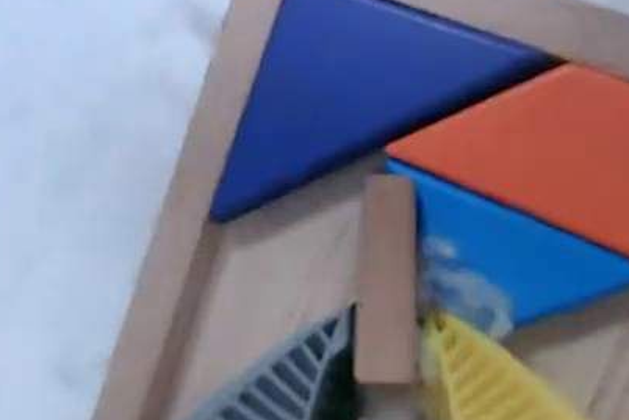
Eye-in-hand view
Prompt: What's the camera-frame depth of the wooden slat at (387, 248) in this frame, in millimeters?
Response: 111 millimeters

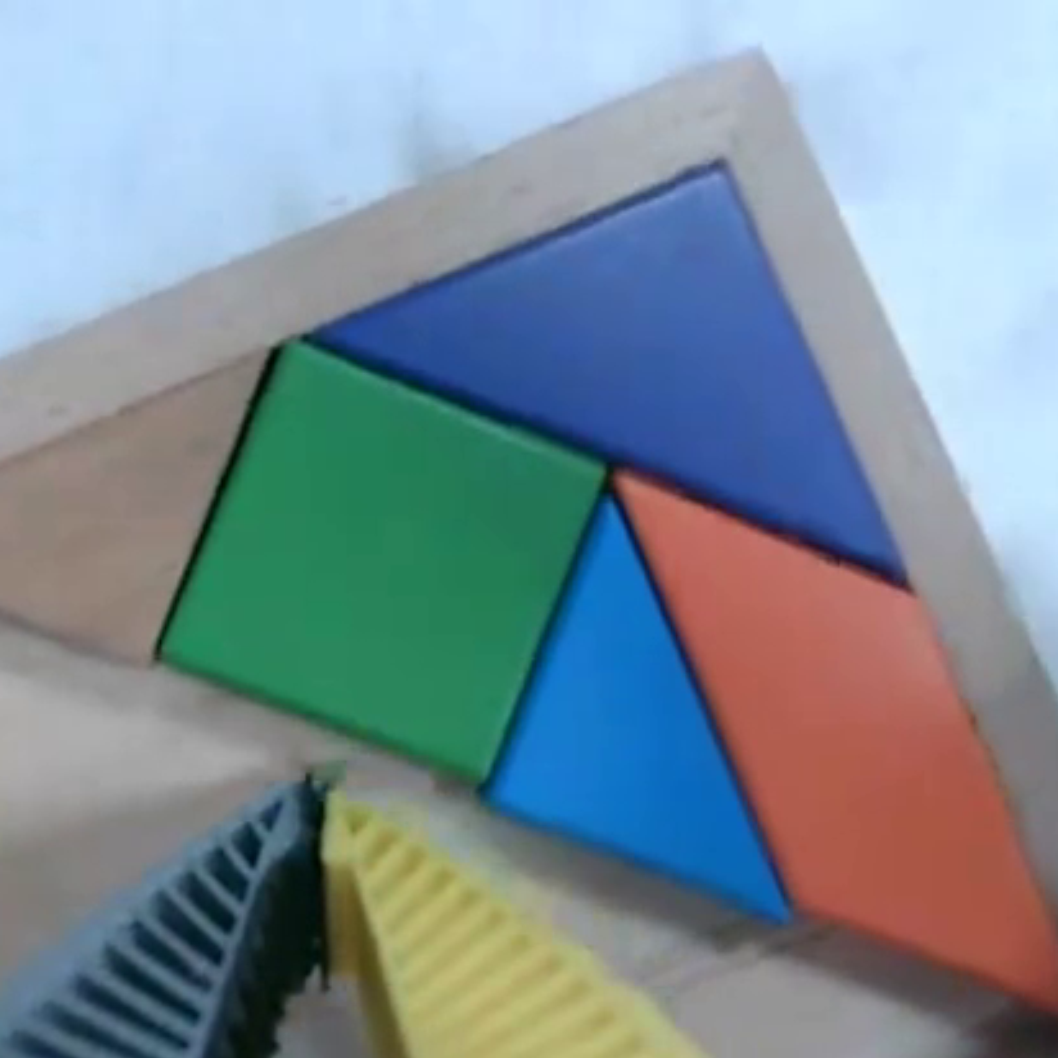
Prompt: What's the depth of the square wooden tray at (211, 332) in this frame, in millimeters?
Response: 121 millimeters

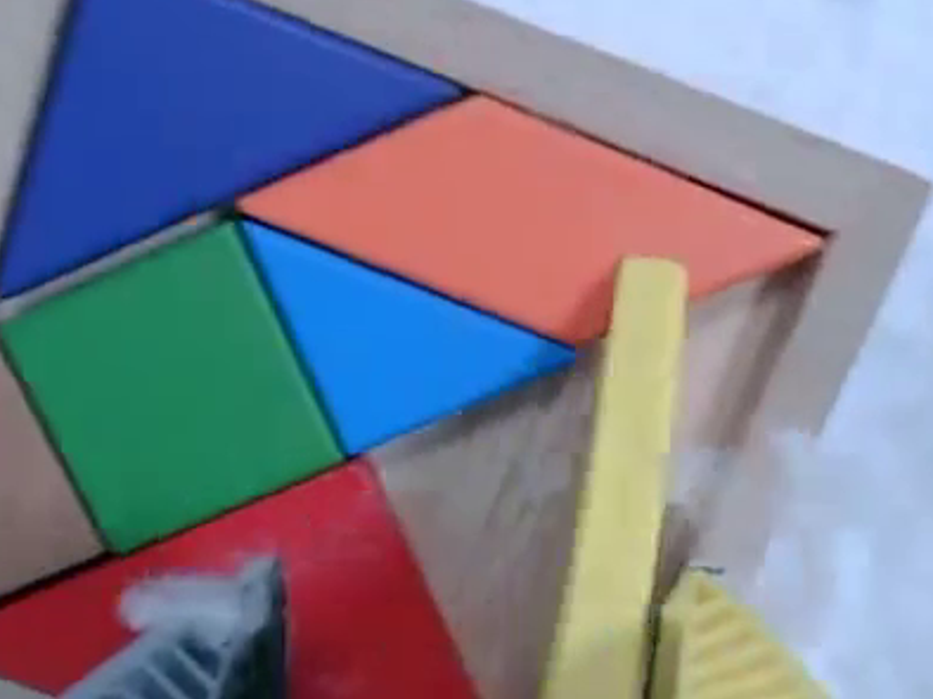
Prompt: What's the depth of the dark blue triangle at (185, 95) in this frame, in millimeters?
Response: 141 millimeters

